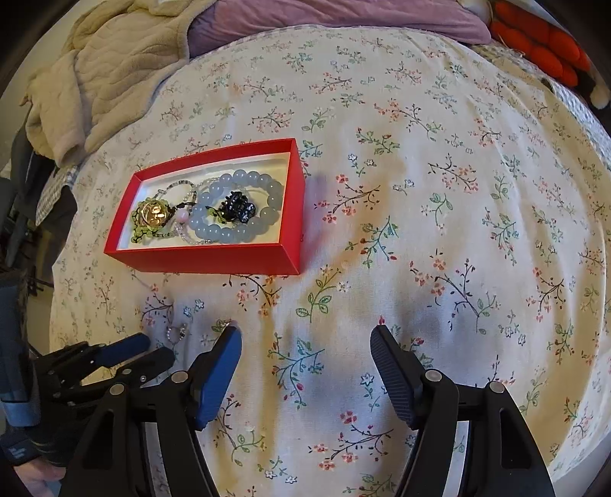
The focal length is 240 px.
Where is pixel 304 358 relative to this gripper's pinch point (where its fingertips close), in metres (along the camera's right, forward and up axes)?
(-0.003, 0.031, -0.028)

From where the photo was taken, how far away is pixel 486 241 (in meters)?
0.158

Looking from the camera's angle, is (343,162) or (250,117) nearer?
(343,162)

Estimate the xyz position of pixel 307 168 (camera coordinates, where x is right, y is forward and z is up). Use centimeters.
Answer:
(0.1, 21.7, 9.9)

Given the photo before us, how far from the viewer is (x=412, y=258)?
0.167m

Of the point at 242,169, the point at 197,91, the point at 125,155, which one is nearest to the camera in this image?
the point at 242,169

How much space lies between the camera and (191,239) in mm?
166

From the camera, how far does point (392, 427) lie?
0.132 metres

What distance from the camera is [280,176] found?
0.565ft

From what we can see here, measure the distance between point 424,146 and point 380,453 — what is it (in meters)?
0.280

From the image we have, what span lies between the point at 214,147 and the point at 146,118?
9.35 inches

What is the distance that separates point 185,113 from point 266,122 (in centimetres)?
17.7

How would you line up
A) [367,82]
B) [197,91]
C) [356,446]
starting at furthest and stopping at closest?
1. [197,91]
2. [367,82]
3. [356,446]

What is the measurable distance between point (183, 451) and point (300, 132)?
27.7 centimetres

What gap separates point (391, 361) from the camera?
8.7cm

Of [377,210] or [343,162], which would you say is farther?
[343,162]

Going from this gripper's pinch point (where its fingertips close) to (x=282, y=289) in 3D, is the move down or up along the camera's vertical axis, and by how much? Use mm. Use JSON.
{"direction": "up", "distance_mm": 20}

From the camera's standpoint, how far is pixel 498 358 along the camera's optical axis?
126 mm

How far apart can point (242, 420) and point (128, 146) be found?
1.632ft

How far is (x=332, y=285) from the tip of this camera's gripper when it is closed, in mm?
53

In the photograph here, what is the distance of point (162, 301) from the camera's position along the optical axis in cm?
19.5

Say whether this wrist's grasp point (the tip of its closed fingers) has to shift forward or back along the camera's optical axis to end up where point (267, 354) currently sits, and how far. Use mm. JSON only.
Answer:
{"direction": "forward", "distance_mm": 38}

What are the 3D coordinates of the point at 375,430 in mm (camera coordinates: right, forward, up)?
(49, 133, -114)

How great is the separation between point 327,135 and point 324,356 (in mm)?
217

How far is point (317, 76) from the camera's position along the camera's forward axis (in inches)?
9.96

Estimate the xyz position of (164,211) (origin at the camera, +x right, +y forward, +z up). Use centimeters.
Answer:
(-12.4, 17.4, 5.0)

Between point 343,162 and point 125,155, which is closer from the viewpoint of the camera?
point 343,162
